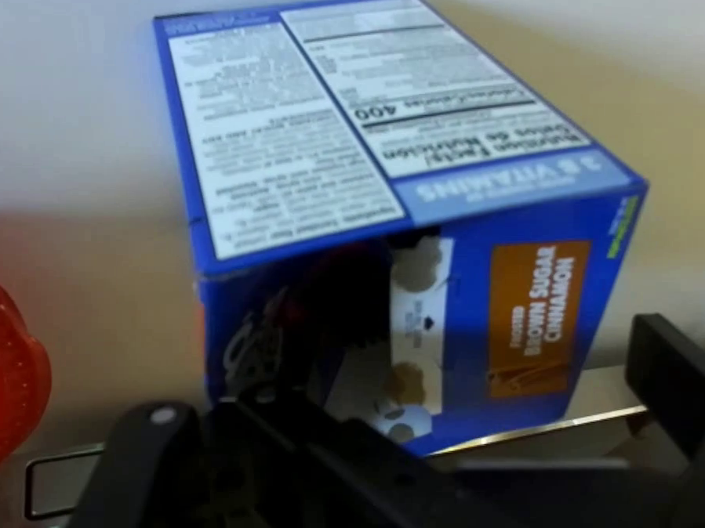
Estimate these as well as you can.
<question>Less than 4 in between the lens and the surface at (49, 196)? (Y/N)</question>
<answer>N.</answer>
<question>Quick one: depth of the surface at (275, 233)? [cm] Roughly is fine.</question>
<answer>Approximately 11 cm.</answer>
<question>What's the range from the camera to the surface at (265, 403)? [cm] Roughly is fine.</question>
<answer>Approximately 11 cm.</answer>
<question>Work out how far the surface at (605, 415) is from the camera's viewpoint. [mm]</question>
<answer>Approximately 389 mm.</answer>
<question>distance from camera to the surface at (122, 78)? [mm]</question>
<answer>Approximately 206 mm.</answer>
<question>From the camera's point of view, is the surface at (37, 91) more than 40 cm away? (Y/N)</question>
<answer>N.</answer>
